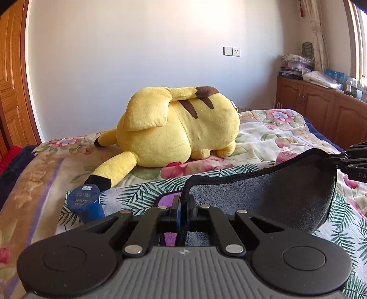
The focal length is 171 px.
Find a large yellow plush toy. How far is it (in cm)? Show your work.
Location: (179, 136)
Opposite edges: (145, 87), (166, 166)
Apparent span = sqrt((166 - 145)^2 + (166 - 87)^2) = 82 px
Actual span ≈ 22.6 cm
Depth = focal length * actual span / apparent span = 171 * 22.6 / 82 = 47.1 cm
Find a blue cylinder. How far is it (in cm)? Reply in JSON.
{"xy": [86, 204], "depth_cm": 24.6}
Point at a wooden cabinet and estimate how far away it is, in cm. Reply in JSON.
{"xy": [321, 108], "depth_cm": 104.7}
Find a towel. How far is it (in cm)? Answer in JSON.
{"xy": [263, 200], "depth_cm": 19.1}
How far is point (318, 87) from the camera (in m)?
1.016
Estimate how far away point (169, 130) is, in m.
0.450
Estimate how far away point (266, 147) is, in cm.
56.9
